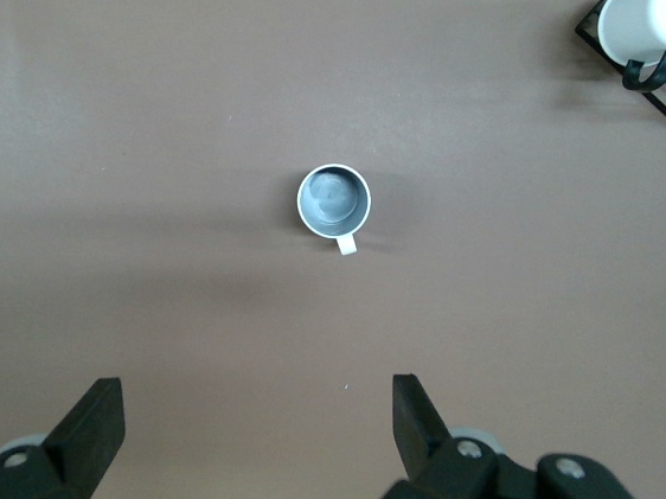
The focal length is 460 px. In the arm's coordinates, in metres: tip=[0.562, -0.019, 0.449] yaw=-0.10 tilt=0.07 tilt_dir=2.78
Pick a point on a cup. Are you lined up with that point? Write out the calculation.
Cup: pixel (332, 199)
Where the gripper would land: (302, 228)
Error right in the image ≈ 0.038 m
Error up in the image ≈ 0.039 m
Image right, in the arm's axes = (cos(yaw), sin(yaw)) = (cos(-0.10), sin(-0.10)) = (0.995, -0.100)
Image up, in the arm's axes = (-sin(yaw), cos(yaw)) = (0.100, 0.995)
Move = error right × image right + error up × image up = 0.038 × (0.995, -0.100) + 0.039 × (0.100, 0.995) = (0.042, 0.035) m
New position = tip + move = (0.562, -0.019) + (0.042, 0.035) = (0.604, 0.016) m
Distance to move = √(0.042² + 0.035²) = 0.055 m
Lined up (within 0.02 m)? 0.055 ≥ 0.02, so no
